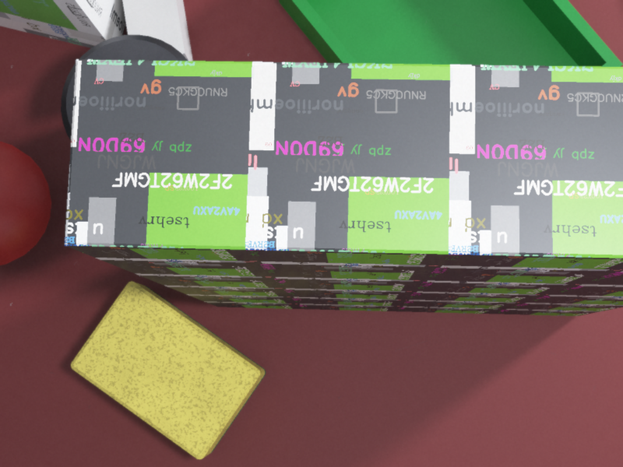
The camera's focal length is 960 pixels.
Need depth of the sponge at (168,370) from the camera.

0.547m

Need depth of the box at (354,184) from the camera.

0.272m

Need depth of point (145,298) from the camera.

0.552m

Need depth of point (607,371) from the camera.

0.574m

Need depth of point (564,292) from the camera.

0.395m

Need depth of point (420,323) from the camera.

0.582m

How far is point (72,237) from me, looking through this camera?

0.273m

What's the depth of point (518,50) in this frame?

0.599m

